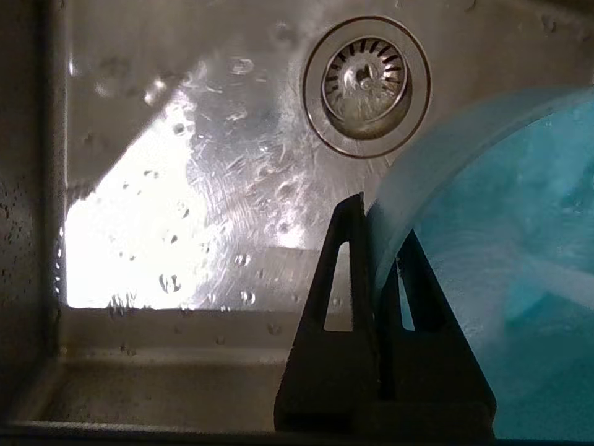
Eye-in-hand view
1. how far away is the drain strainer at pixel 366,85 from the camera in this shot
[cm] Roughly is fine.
35 centimeters
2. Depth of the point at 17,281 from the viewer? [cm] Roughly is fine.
29 centimeters
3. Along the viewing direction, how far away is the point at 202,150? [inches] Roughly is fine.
13 inches
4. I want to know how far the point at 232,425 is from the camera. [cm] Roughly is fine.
34 centimeters
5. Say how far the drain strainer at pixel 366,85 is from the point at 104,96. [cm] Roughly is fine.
21 centimeters
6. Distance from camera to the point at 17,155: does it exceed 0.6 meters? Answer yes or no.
no
